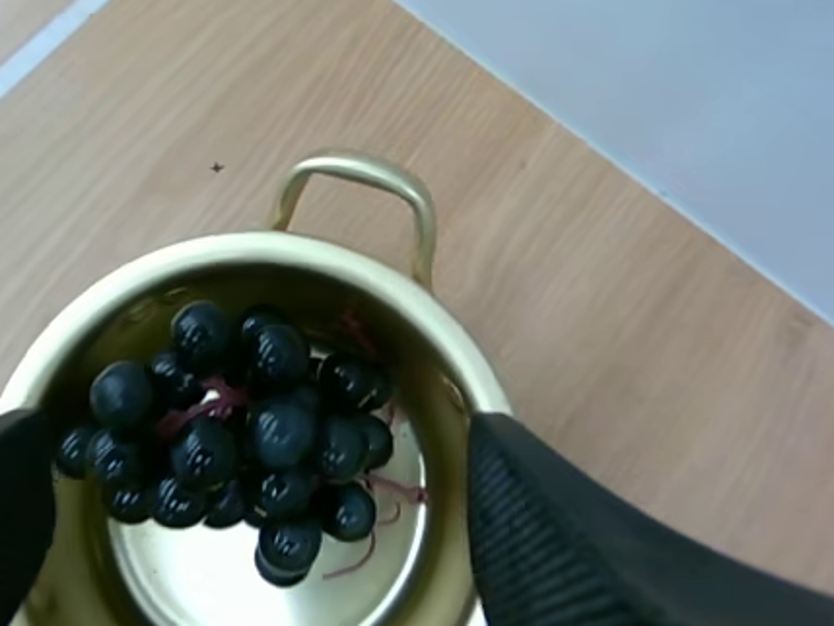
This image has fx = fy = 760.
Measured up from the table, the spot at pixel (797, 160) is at seven centimetres.
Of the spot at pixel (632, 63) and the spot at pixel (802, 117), the spot at pixel (802, 117) is higher.
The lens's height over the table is thirty-one centimetres.
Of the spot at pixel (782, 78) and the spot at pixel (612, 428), the spot at pixel (782, 78) is higher.
